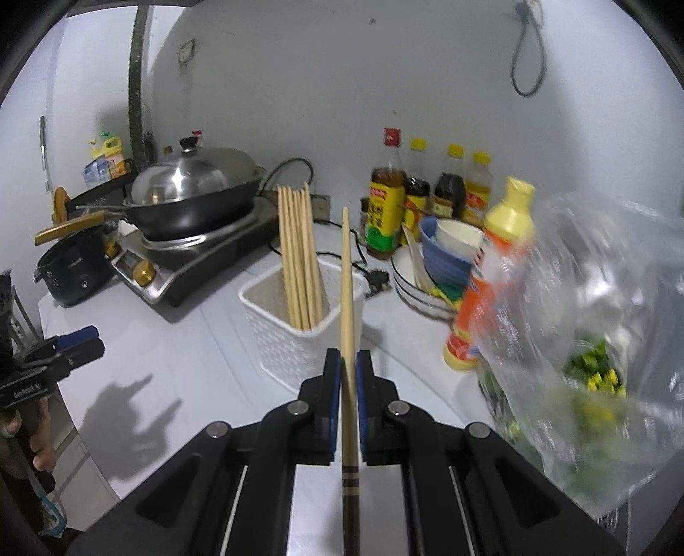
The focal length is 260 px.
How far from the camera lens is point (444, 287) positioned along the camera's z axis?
36.8 centimetres

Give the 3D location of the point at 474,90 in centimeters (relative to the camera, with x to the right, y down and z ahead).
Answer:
(25.8, -39.5, 36.6)

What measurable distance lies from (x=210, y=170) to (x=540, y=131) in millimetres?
645

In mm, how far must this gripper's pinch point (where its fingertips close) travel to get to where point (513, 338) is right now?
113

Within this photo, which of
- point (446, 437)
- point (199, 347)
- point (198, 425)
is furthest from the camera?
point (199, 347)

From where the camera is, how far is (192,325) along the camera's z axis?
359mm

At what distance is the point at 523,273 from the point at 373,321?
0.249 m

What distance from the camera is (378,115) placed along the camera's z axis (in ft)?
1.583

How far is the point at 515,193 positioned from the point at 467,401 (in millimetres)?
236

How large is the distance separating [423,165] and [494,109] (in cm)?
20.7

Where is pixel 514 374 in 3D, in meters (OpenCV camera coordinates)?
(0.105, 0.055, 0.132)

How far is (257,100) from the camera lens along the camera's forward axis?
0.556 meters

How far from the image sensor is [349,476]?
0.074 m

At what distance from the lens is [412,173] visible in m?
0.483

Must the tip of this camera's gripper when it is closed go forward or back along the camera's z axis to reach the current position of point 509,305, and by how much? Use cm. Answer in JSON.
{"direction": "forward", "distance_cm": 3.1}

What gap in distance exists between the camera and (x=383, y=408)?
0.247 ft

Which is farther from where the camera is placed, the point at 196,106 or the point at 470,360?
the point at 196,106

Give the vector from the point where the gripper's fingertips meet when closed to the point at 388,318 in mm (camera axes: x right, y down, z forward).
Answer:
(64, 11, 262)

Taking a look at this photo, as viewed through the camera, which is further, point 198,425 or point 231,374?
point 231,374

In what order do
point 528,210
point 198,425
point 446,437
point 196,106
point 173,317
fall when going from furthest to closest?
point 196,106, point 173,317, point 198,425, point 528,210, point 446,437

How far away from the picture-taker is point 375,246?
0.521 metres

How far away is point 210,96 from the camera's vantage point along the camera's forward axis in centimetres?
59.1

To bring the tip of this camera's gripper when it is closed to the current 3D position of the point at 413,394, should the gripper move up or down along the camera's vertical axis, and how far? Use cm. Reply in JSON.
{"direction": "down", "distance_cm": 9.0}

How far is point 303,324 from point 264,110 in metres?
0.623

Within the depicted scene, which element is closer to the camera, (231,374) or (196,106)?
(231,374)

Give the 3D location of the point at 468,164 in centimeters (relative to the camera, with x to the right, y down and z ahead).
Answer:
(24.2, -24.3, 43.7)

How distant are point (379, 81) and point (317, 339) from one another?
0.546 metres
